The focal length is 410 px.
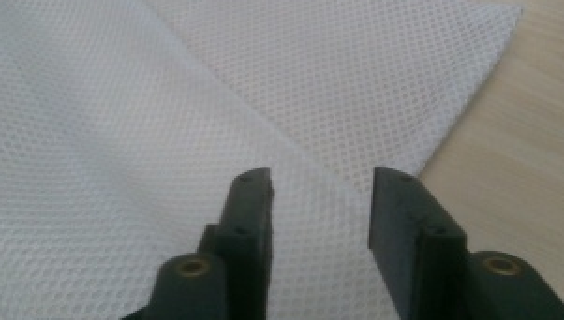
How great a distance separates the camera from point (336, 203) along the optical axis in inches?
6.53

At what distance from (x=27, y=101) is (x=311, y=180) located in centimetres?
15.8

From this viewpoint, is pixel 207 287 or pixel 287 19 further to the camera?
pixel 287 19

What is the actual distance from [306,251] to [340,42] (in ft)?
0.36

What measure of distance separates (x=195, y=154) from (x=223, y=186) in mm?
23

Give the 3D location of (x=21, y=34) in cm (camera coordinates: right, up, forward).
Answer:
(-15.2, 7.3, 23.9)

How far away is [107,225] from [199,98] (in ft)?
0.25

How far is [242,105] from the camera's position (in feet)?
0.66

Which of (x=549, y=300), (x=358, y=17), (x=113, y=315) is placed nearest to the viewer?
(x=549, y=300)

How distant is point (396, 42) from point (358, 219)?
0.10 meters

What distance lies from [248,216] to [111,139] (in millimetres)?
147

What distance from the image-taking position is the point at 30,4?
9.76 inches

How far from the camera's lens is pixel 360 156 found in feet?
0.59

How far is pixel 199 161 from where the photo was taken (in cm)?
19.2

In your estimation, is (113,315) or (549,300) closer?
(549,300)

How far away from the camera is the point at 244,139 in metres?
0.19

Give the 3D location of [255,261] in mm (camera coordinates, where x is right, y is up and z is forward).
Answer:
(-5, -19, 74)

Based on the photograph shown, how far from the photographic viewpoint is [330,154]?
0.18 m

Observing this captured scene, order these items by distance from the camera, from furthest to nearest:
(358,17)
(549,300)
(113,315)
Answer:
1. (358,17)
2. (113,315)
3. (549,300)

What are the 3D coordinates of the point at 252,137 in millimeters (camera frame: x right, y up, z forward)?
(-14, 10, 192)

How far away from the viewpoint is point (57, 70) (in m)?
0.23

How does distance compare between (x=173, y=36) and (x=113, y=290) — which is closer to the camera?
(x=113, y=290)

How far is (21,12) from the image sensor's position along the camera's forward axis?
24.6cm
